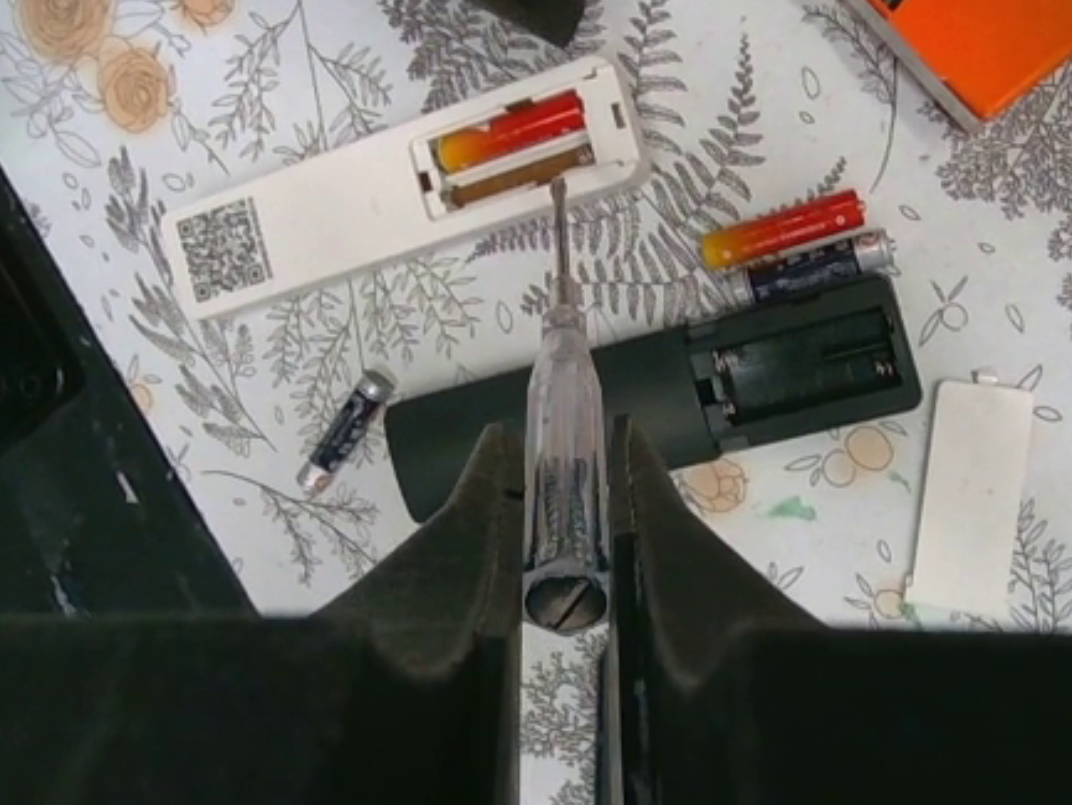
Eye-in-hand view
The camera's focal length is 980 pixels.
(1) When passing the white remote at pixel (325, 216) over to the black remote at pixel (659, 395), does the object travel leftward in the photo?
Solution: no
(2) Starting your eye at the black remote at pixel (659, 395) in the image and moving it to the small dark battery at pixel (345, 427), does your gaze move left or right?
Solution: left
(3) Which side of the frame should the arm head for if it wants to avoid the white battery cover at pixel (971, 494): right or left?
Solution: left
